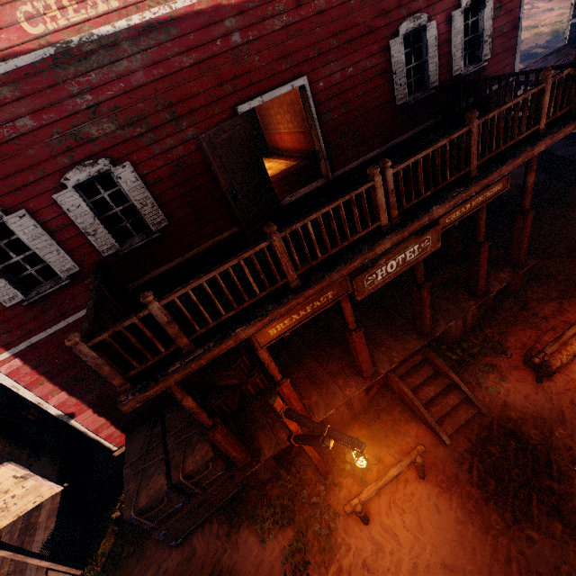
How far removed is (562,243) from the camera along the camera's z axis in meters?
9.29

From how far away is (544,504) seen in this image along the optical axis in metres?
5.29

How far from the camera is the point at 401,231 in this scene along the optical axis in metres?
5.02

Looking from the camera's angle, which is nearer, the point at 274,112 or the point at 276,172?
the point at 276,172

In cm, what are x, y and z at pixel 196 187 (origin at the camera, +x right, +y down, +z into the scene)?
(-200, -220, 632)

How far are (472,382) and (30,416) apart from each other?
14910mm

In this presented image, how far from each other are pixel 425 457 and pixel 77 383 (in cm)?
832

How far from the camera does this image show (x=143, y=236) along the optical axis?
6.22 meters

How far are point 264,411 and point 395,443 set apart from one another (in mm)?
3302

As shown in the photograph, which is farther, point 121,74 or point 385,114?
point 385,114

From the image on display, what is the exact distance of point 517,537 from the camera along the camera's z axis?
509cm

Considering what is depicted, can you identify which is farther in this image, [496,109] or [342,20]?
[342,20]

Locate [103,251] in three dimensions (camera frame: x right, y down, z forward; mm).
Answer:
(-3839, -760, 6008)

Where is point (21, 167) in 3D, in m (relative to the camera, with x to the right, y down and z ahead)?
(-4.60, -2.07, 4.96)

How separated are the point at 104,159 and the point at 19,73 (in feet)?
4.99

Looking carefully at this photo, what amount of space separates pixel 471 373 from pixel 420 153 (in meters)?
5.82

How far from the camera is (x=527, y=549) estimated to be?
493cm

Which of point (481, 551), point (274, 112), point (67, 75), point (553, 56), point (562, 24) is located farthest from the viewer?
point (562, 24)

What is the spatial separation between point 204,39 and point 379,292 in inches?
307

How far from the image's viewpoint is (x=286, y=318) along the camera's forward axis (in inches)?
187

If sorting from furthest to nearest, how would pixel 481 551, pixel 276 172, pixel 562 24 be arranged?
pixel 562 24 > pixel 276 172 > pixel 481 551

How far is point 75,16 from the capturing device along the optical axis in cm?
453

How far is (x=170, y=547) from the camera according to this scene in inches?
268
